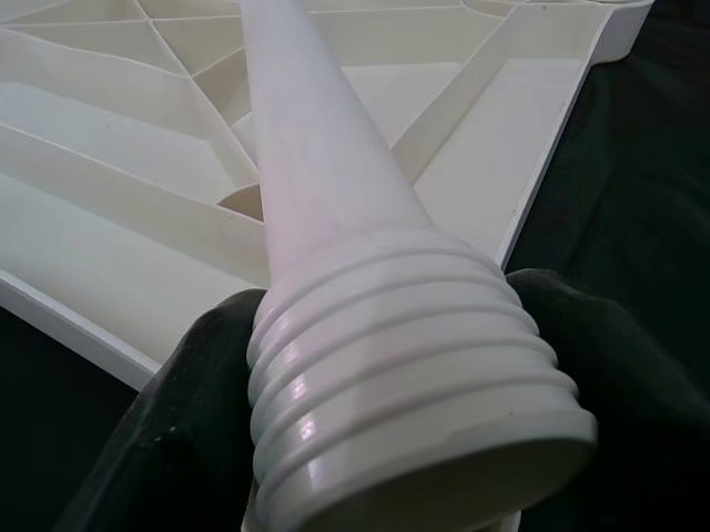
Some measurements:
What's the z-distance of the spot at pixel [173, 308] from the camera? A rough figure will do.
137mm
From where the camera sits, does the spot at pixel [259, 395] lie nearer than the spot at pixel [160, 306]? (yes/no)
yes
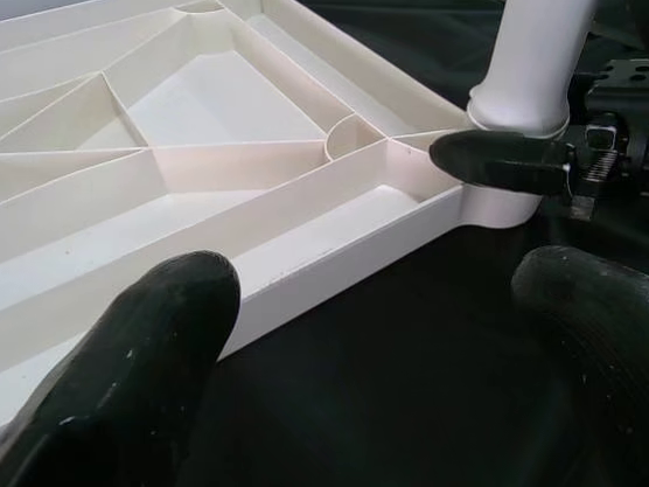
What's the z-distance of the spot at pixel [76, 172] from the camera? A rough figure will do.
232mm
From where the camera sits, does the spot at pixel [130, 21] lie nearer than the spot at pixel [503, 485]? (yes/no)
no
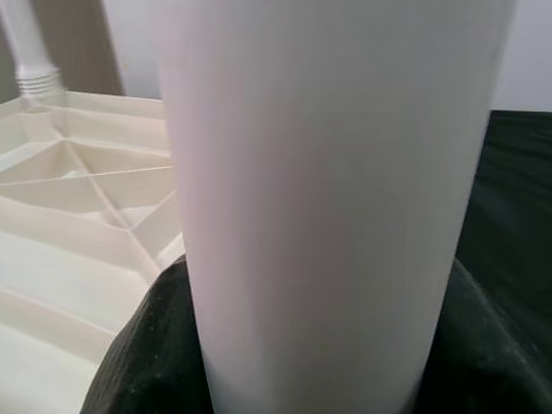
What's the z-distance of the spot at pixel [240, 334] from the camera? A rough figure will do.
54mm
